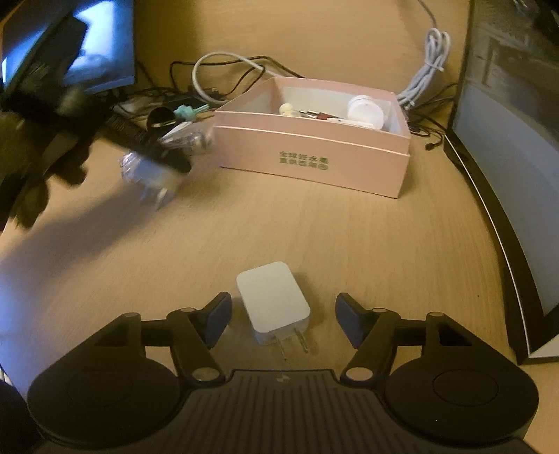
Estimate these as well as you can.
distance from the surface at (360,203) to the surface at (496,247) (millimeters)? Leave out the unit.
156
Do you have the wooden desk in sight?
Yes.
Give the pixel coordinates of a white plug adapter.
(273,301)
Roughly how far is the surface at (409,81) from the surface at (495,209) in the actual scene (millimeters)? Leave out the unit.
294
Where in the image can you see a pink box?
(311,154)
